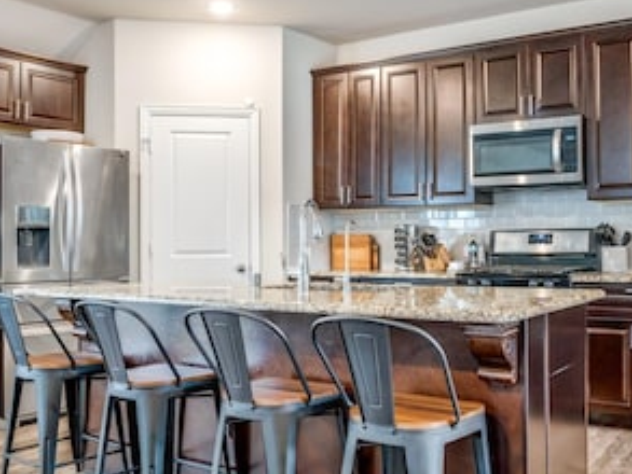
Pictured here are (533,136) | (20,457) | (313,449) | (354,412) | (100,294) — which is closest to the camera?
(354,412)

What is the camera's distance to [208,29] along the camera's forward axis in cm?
549

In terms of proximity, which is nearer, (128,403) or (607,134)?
(128,403)

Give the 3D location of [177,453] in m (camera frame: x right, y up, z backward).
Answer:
(-0.59, -0.95, -3.30)

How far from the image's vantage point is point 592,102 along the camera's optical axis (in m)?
4.56

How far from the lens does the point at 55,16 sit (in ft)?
17.4

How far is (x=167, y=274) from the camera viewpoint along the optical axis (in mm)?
5373

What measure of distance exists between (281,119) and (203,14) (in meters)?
0.89

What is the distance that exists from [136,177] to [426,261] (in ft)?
7.00

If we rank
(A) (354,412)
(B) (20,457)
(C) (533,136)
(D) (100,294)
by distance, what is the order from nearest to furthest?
(A) (354,412), (D) (100,294), (B) (20,457), (C) (533,136)

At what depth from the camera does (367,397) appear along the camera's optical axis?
2.15m

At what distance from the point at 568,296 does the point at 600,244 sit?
232cm

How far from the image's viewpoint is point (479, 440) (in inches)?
90.6

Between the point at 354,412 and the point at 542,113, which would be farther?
the point at 542,113

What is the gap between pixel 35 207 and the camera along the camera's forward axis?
15.7 ft

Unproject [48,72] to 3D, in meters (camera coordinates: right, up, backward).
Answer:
(-1.85, 1.15, -5.39)

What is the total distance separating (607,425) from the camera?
436 centimetres

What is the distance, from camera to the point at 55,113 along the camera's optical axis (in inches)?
214

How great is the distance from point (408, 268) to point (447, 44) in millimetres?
1704

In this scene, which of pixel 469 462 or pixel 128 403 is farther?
pixel 128 403

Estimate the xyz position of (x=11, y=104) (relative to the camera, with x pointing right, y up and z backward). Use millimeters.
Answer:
(-2017, 886, -5194)

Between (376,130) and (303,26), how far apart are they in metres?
0.95

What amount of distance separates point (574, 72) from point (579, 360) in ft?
8.01
